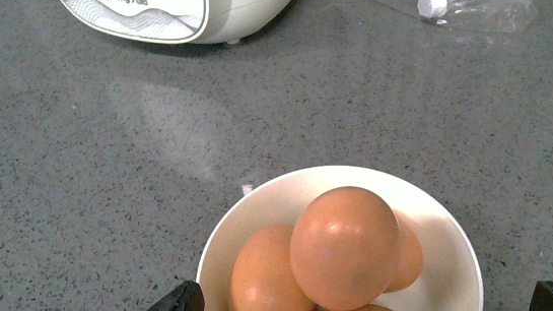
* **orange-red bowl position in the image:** not visible
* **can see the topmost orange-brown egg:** yes
